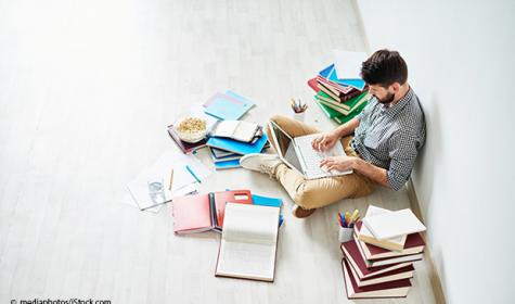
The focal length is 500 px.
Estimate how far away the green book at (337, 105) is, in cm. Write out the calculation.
Opposite edges: (314, 98), (369, 97)
Physical size: about 33.3 cm
Apparent size = sqrt((369 - 314)^2 + (98 - 97)^2) = 55 px
Distance from the camera = focal length * physical size / apparent size = 500 * 33.3 / 55 = 302.7 cm
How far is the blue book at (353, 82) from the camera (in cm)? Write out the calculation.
Opposite edges: (320, 70), (364, 89)
Physical size: about 28.6 cm
Apparent size = sqrt((364 - 320)^2 + (89 - 70)^2) = 48 px
Distance from the camera = focal length * physical size / apparent size = 500 * 28.6 / 48 = 297.9 cm
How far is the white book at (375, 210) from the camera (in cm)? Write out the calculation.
Opposite edges: (362, 221), (407, 236)
Physical size: about 19.8 cm
Apparent size = sqrt((407 - 362)^2 + (236 - 221)^2) = 47 px
Distance from the camera = focal length * physical size / apparent size = 500 * 19.8 / 47 = 210.6 cm
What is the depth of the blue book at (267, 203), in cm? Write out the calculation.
Opposite edges: (251, 194), (283, 221)
Physical size: about 22.0 cm
Apparent size = sqrt((283 - 251)^2 + (221 - 194)^2) = 42 px
Distance from the camera = focal length * physical size / apparent size = 500 * 22.0 / 42 = 261.9 cm
